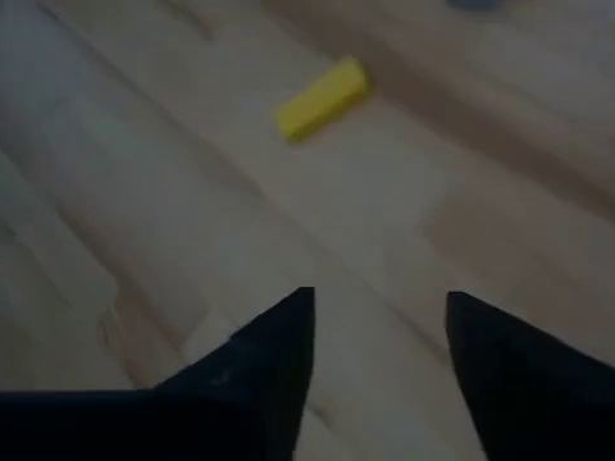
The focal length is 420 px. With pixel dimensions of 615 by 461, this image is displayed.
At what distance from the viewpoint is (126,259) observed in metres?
0.37

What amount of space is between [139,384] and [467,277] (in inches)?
10.47

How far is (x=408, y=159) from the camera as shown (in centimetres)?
28.7

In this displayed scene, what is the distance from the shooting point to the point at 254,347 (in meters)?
0.07

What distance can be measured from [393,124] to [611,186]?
0.14 meters

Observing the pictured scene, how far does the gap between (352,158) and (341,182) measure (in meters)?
0.02

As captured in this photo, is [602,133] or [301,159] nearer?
[602,133]

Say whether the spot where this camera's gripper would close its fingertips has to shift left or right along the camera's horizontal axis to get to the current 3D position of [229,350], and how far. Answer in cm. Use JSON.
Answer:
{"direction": "left", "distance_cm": 3.4}

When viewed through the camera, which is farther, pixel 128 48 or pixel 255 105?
pixel 128 48

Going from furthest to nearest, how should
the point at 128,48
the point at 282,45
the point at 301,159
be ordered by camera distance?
the point at 128,48 → the point at 282,45 → the point at 301,159

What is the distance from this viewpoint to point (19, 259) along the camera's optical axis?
0.41m

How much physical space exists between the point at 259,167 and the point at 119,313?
16.9cm

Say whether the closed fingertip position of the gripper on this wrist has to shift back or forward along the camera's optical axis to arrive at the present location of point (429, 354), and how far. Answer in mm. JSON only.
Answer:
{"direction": "forward", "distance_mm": 155}

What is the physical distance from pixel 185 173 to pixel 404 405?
9.73 inches

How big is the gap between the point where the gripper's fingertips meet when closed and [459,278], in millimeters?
173

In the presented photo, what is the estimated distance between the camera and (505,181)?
260 mm

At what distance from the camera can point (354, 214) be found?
29.6cm

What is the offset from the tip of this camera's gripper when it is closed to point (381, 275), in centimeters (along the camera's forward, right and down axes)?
(17.4, 3.0, 1.2)

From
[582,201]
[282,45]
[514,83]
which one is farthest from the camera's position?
[282,45]

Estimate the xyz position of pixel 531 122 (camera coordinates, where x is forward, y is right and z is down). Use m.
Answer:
(0.260, 0.146, -0.071)

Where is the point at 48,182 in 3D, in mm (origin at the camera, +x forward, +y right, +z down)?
(416, -244, -45)

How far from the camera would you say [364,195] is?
0.29 m

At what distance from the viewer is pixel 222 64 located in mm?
361

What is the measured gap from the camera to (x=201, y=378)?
0.206ft

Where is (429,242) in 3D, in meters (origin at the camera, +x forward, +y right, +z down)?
(0.273, 0.082, 0.008)

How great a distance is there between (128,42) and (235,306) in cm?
27.2
